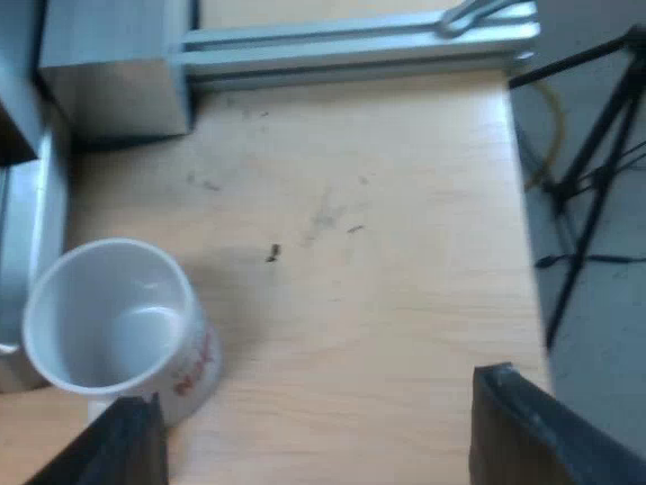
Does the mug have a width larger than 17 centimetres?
No

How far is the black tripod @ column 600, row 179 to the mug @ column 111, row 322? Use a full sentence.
The segment joining the black tripod and the mug has a length of 85.7 centimetres.

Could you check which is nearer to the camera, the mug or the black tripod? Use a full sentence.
For the mug versus the black tripod, closer to the camera is the mug.

